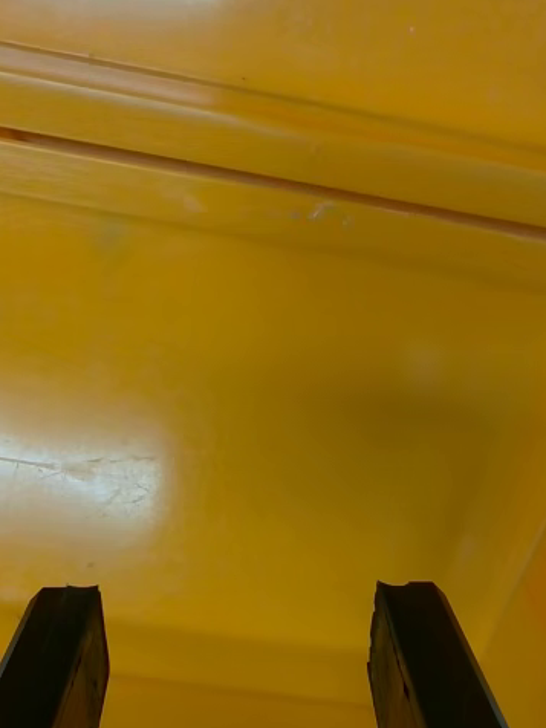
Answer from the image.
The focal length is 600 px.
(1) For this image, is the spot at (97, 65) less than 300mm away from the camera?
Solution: yep
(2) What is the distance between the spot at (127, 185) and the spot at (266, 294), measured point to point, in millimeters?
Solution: 94
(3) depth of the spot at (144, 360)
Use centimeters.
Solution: 25.5
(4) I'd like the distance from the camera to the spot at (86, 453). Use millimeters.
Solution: 274
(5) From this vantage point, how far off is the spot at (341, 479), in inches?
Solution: 11.3
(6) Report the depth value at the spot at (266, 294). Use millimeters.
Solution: 246
